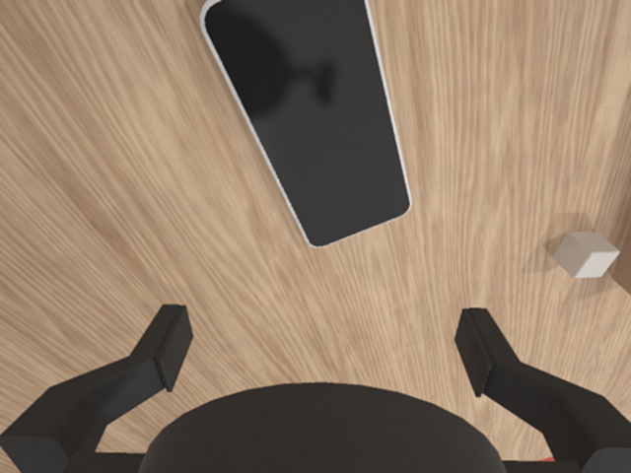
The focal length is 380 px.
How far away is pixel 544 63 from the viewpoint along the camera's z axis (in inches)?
8.78

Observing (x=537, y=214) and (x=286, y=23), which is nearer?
(x=286, y=23)

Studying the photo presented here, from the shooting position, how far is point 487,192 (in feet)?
0.904

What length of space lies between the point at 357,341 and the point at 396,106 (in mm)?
221

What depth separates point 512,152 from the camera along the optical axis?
0.846 feet

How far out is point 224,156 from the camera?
22.2 cm

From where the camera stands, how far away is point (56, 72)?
18.1 cm

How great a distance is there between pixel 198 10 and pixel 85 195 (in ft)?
0.399

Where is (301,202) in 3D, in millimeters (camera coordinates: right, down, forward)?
(-9, -21, 242)

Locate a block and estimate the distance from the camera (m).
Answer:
(585,254), 0.302 m

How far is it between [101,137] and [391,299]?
0.800 ft

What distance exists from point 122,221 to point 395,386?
331mm

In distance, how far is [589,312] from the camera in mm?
403

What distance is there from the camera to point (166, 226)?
244 mm

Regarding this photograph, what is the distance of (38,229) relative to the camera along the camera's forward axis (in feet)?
0.751

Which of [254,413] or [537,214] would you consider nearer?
[254,413]

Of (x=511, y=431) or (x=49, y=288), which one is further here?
(x=511, y=431)

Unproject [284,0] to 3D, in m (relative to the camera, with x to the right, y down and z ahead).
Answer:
(-0.014, -0.107, 0.173)

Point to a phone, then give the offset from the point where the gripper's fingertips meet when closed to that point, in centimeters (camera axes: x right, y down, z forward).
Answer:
[315,108], offset (-0.3, -10.0, 6.7)
